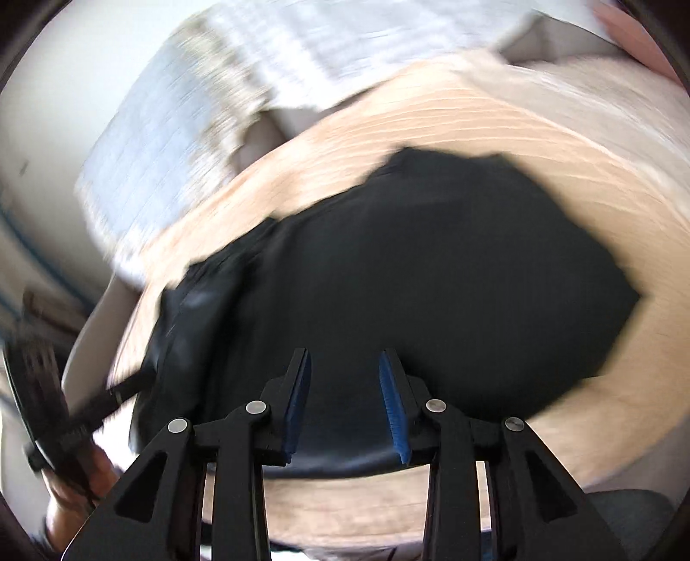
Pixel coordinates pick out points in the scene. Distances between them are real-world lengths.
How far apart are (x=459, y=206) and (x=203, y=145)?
538 millimetres

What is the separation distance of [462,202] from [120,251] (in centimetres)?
87.8

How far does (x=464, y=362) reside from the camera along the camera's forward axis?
106 millimetres

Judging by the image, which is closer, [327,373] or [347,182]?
[327,373]

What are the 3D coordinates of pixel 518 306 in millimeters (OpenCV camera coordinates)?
(79, 8, 101)

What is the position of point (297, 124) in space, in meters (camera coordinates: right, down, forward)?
(-0.095, -0.343, 0.471)

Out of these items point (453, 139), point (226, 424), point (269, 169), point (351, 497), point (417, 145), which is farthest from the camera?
point (269, 169)

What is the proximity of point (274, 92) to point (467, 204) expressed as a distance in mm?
486

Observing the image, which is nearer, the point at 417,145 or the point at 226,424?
the point at 226,424

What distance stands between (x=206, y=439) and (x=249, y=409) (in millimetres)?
17

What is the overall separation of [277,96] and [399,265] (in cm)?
48.7

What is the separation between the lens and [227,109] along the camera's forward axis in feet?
1.37

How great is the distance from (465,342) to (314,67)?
0.52 metres

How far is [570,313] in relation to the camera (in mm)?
84

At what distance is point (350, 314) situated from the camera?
0.491 feet

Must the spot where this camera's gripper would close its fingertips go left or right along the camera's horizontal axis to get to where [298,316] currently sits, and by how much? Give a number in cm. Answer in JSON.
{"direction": "left", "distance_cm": 3.0}

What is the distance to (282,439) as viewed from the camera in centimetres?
6.5

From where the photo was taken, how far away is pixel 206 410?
0.17 meters

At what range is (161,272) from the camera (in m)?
0.58

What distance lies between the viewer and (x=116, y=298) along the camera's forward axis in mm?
627

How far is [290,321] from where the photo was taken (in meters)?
0.17

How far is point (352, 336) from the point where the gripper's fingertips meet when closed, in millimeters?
18

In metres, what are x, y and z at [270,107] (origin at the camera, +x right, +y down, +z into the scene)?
(-0.148, -0.372, 0.437)

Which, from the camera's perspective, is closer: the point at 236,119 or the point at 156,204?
the point at 236,119

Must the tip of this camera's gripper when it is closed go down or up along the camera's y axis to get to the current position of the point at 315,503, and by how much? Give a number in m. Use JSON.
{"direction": "down", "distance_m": 0.086}

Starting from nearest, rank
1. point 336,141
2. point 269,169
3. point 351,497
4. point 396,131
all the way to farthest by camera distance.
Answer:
point 351,497 → point 396,131 → point 336,141 → point 269,169

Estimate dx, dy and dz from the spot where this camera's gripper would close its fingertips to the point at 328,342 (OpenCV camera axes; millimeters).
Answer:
(-9, -6, 20)
